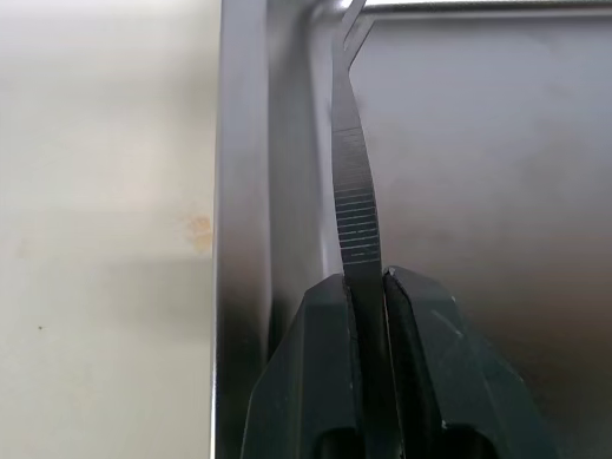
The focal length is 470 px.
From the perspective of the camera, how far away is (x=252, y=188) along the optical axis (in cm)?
10.9

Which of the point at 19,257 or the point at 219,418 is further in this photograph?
the point at 19,257

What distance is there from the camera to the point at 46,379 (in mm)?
123

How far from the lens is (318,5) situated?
0.521 ft

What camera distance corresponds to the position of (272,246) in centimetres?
10.6

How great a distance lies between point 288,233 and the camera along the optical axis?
0.11 metres

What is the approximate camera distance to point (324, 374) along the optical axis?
63 mm

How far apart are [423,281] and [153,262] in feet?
0.28

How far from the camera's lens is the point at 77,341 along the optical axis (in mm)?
127

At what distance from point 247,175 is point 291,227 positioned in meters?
0.02

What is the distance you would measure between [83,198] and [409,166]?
10.3 centimetres

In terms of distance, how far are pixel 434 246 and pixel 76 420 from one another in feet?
0.34

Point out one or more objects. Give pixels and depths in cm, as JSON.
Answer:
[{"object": "metal tray", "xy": [534, 194], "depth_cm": 13.9}, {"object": "pale wooden table", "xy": [77, 251], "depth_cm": 14.0}]

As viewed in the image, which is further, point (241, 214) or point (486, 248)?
point (486, 248)

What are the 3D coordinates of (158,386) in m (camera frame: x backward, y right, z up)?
(-0.119, -0.038, -0.040)

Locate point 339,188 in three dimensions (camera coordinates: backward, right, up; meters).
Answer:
(-0.098, 0.007, 0.009)

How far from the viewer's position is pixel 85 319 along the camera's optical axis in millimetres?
130

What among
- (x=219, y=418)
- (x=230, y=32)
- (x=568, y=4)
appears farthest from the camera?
(x=568, y=4)
